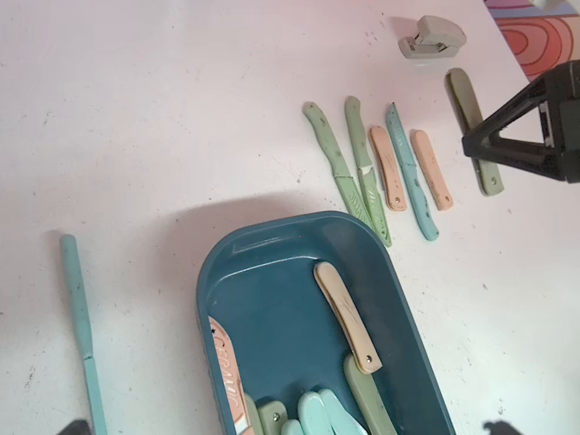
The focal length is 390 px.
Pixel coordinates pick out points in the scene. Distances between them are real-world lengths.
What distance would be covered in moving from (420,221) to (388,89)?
0.171 m

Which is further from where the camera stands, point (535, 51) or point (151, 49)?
point (535, 51)

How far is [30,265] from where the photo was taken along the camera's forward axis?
0.274 metres

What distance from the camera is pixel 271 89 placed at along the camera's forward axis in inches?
16.69

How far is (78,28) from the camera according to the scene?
0.355 m

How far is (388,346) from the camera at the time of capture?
0.331 m

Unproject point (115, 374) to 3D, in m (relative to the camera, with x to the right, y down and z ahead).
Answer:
(-0.122, 0.103, 0.271)

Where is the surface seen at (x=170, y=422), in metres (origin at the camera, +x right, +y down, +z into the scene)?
(-0.084, 0.136, 0.275)

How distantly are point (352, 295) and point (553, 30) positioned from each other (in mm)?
621

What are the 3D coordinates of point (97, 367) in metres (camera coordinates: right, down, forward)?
(-0.133, 0.098, 0.269)

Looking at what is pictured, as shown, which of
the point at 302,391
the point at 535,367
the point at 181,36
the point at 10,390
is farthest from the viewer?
the point at 535,367

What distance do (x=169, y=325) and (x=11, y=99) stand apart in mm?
209

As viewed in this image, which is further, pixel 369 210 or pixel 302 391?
pixel 369 210

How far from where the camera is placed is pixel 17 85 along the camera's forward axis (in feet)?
1.034

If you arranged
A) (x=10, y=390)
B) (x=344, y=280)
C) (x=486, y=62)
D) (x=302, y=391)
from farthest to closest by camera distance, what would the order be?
(x=486, y=62) → (x=344, y=280) → (x=302, y=391) → (x=10, y=390)

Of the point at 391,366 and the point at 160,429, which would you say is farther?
the point at 391,366

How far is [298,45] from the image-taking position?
0.465m

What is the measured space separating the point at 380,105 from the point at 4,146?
387 mm

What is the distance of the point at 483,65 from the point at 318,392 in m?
0.541

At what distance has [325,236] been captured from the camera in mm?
332

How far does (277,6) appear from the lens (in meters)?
0.478

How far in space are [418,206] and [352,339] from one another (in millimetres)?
176

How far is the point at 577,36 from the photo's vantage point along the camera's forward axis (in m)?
0.650
